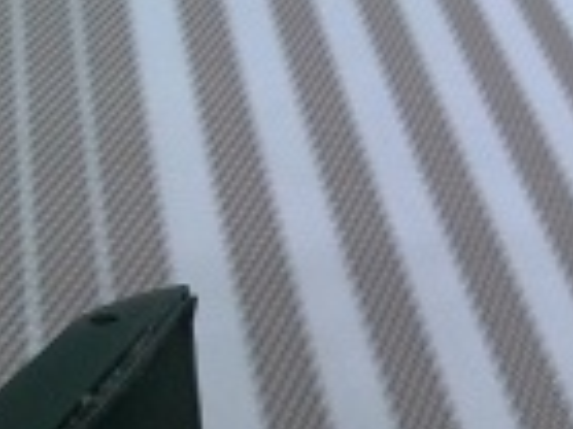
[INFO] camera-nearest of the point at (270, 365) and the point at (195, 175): point at (270, 365)
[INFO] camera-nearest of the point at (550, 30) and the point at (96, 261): point at (96, 261)
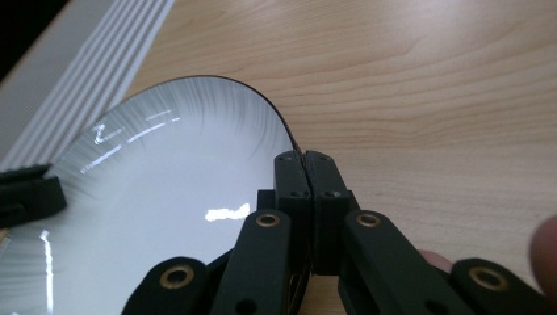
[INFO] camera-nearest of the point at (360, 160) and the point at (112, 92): point at (360, 160)
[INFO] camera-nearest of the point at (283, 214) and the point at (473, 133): point at (283, 214)
